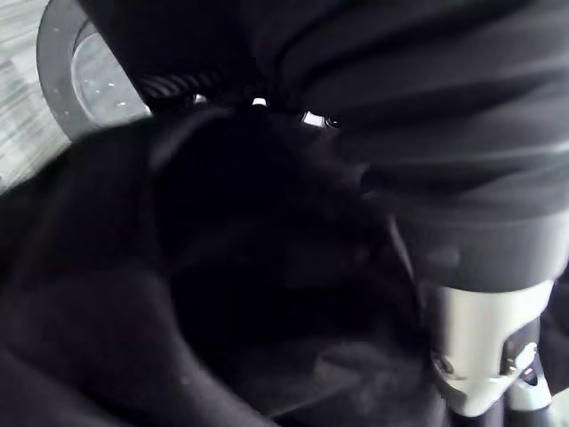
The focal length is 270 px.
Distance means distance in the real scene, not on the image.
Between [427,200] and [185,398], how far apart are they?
0.07 m

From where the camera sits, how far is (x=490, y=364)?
8.2 centimetres

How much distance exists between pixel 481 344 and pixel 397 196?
5.2 cm

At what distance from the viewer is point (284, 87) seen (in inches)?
2.50

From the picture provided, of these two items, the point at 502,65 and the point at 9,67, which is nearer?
the point at 502,65

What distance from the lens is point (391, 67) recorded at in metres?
0.05

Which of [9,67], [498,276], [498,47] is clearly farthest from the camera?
[9,67]

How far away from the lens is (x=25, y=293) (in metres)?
0.07

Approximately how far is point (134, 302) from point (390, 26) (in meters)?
0.09

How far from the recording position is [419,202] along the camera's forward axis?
6.5 cm

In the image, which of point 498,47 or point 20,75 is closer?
point 498,47

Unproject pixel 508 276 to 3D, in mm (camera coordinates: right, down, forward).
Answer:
(55, 14, 68)

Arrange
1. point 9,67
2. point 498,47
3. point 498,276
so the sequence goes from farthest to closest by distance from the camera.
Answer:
1. point 9,67
2. point 498,276
3. point 498,47

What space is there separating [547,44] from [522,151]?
18mm

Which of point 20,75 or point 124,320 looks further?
point 20,75

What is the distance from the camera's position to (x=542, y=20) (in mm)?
43

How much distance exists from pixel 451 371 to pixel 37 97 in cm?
115.7

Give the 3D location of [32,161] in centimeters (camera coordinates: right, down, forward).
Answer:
(-72.7, -16.8, 75.0)

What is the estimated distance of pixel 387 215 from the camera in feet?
0.31

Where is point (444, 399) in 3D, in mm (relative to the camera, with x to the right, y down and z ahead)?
(51, 59, 89)

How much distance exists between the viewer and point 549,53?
0.05 m

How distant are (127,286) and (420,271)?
0.08 meters

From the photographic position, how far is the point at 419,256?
0.244 ft
